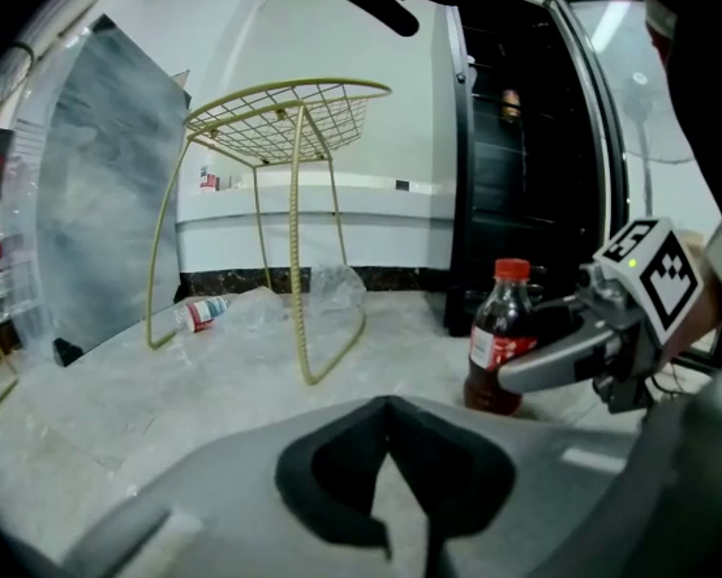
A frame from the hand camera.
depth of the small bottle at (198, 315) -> about 363 millimeters
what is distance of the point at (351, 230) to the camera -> about 670 millimeters
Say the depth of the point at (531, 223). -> about 398 millimeters
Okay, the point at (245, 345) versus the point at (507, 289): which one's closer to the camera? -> the point at (507, 289)
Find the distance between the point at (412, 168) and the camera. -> about 802 millimeters
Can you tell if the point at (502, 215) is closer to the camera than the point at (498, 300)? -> nope
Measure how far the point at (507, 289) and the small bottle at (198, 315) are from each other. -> about 528 millimeters
